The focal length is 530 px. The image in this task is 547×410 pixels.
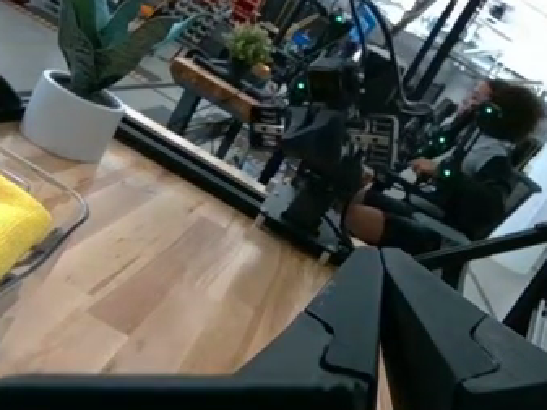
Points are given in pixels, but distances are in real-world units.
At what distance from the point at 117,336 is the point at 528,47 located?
5422mm

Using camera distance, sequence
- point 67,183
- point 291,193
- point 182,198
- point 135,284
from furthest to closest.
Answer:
point 291,193 → point 182,198 → point 67,183 → point 135,284

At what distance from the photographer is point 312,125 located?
0.658m

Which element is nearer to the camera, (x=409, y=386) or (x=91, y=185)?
(x=409, y=386)

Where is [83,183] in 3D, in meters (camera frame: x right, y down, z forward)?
(-0.209, -0.024, 0.617)

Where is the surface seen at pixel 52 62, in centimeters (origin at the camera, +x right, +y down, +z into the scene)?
(-164.3, -107.9, 413.0)

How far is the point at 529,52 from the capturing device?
4868 millimetres

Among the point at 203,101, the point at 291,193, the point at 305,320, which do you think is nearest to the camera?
the point at 305,320

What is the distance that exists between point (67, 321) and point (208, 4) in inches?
190.87

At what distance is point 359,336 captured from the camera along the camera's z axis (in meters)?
0.067

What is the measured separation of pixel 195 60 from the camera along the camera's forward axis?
6.453ft

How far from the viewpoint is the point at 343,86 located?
2.092 feet

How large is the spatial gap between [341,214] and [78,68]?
40.0cm

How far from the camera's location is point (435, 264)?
0.742 m

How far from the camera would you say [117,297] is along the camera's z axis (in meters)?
0.462

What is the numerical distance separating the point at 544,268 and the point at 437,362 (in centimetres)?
78.7

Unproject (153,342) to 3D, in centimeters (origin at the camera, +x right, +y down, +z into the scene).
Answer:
(-9.2, 10.8, 43.0)

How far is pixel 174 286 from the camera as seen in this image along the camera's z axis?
52.2 centimetres

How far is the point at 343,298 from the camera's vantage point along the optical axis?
79mm

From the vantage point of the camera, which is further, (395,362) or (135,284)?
(135,284)

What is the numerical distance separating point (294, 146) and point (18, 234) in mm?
412
